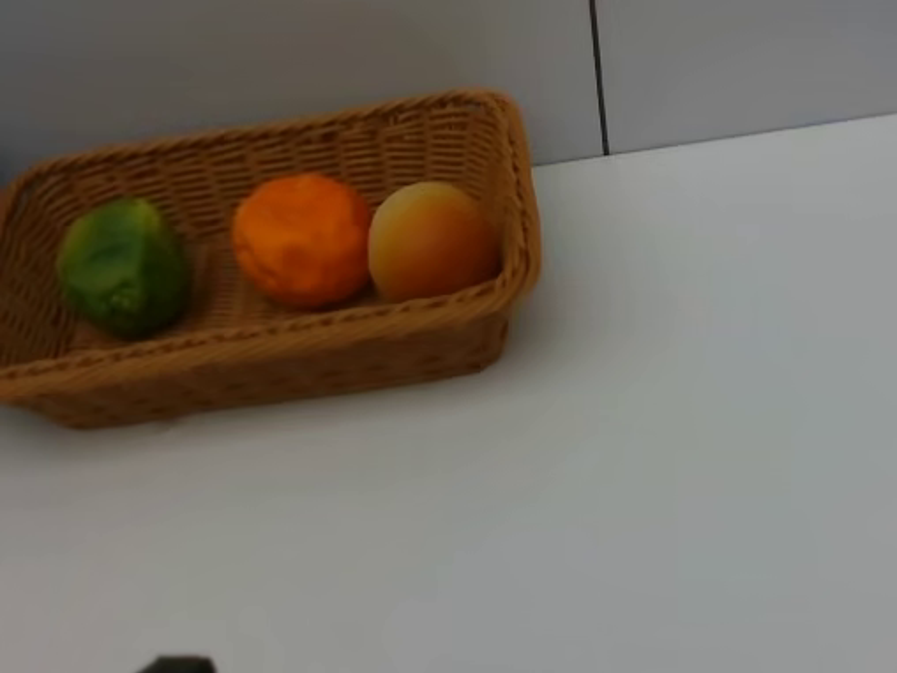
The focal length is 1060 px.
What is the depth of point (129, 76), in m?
0.61
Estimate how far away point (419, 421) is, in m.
0.54
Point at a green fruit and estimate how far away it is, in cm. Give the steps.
Pixel: (124, 264)
Edge pixels: (89, 212), (156, 328)
Apparent size = sqrt((156 - 89)^2 + (328 - 212)^2) = 134 px
Actual size: about 6.8 cm
Distance from the camera = focal length * actual size / apparent size = 1060 * 6.8 / 134 = 53.8 cm
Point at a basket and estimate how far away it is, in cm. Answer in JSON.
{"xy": [241, 350], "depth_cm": 48.9}
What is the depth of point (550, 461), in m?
0.51
